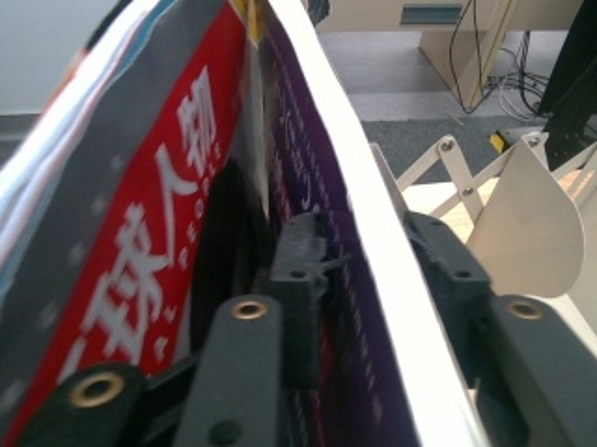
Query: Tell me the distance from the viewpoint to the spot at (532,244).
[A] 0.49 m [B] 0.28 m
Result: B
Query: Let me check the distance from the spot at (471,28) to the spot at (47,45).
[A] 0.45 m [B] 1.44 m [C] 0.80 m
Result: B
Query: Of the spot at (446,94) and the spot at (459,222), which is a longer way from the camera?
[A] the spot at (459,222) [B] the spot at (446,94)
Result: B
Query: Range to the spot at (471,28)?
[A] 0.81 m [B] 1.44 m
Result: B
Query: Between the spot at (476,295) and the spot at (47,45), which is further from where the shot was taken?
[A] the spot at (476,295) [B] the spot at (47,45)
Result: B
